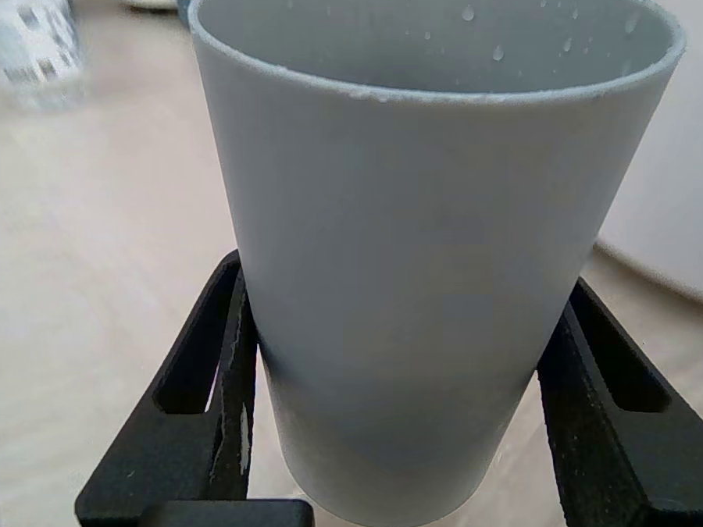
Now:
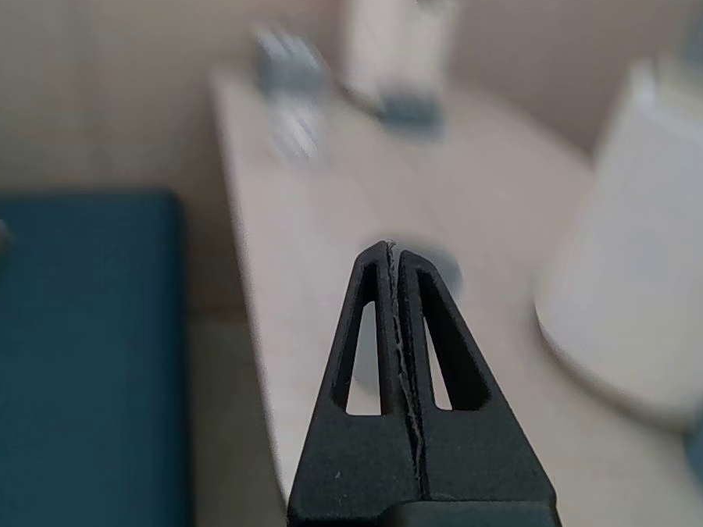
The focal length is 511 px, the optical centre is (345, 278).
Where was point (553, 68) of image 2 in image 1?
out of view
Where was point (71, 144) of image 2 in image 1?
out of view
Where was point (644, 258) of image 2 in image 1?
out of view
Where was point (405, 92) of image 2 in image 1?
out of view
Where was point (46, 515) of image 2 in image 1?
out of view
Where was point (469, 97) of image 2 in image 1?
out of view
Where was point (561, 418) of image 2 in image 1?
out of view
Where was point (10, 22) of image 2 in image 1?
out of view
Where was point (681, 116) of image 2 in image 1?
out of view
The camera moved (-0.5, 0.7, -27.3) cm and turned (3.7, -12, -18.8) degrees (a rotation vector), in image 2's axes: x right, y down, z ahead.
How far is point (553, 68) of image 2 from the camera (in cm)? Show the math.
Same point in image 1: out of view, so can't triangulate
Estimated depth: about 139.1 cm
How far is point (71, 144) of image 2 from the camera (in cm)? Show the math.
Same point in image 1: out of view, so can't triangulate
Estimated depth: about 117.5 cm
